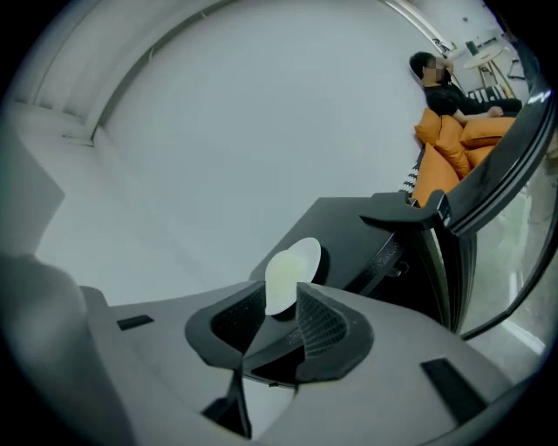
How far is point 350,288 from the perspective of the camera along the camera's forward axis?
12.9 cm

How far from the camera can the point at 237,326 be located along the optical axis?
68mm

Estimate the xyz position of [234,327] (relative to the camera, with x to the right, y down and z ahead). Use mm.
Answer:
(-28, 64, 64)

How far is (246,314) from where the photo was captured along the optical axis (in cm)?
7.8

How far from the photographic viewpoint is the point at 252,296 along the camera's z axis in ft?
0.281

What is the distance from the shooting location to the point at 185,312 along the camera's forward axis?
0.051 metres

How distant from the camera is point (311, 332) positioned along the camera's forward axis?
3.20 inches

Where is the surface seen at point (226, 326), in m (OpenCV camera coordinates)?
(-0.030, 0.058, 0.058)

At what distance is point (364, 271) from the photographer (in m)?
0.123

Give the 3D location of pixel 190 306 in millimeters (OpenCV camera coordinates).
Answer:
(-49, 47, 57)

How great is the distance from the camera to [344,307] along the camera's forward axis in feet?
0.200

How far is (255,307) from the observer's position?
3.65 inches
